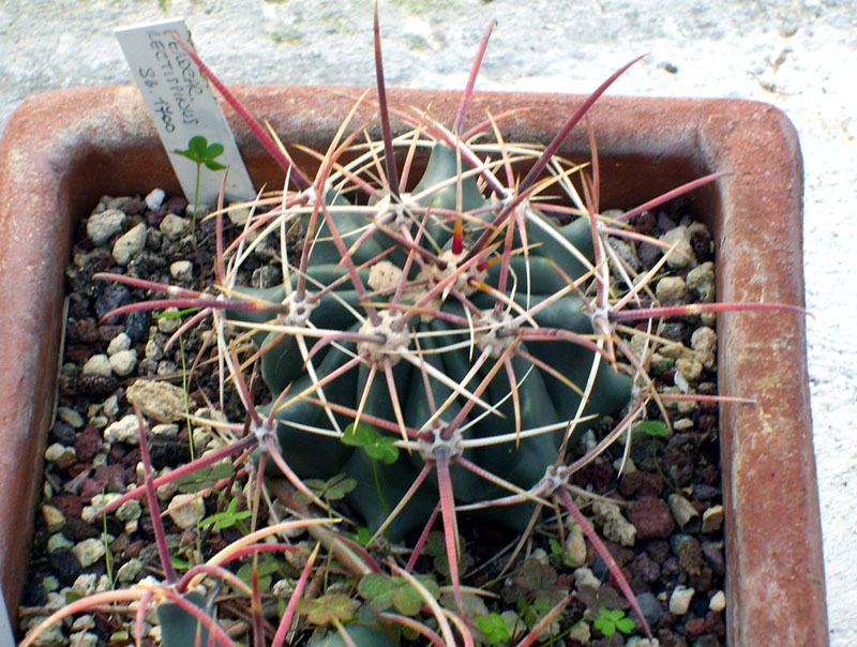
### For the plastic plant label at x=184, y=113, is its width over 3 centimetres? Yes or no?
no

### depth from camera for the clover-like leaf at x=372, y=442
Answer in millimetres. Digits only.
332

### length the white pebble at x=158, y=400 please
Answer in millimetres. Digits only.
16

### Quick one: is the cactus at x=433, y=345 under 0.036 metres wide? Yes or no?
no

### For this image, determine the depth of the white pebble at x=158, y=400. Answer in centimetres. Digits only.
40.5

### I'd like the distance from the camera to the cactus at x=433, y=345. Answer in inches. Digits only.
13.2

